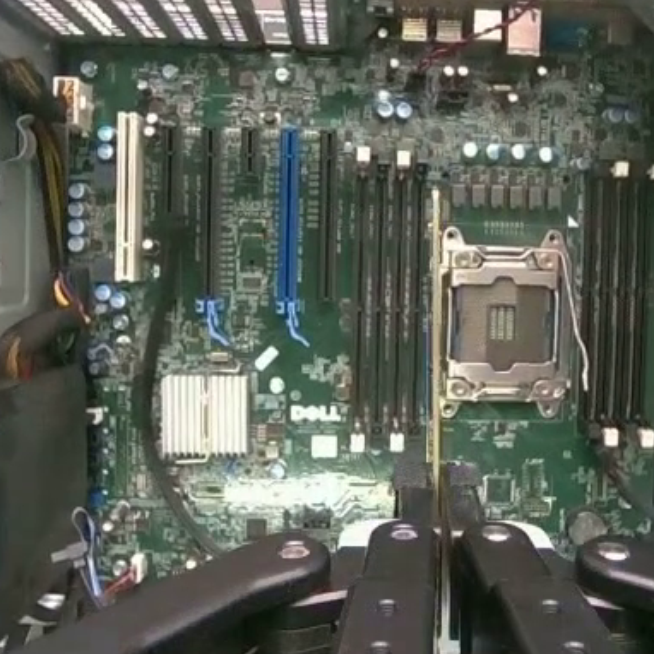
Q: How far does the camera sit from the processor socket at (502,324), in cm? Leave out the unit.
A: 36.6
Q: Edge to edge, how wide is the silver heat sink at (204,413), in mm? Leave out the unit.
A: 44
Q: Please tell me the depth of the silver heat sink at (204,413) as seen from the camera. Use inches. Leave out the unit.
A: 13.9
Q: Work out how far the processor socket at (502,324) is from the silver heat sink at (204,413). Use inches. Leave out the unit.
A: 6.5
